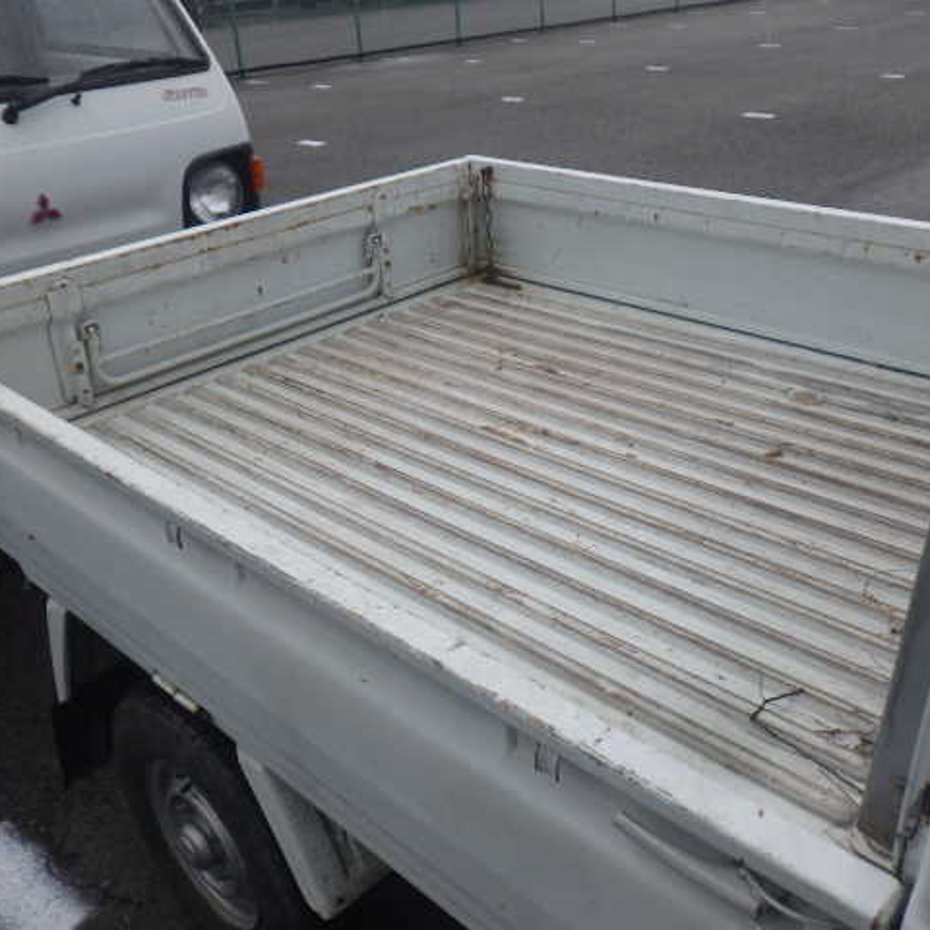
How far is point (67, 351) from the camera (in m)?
1.835
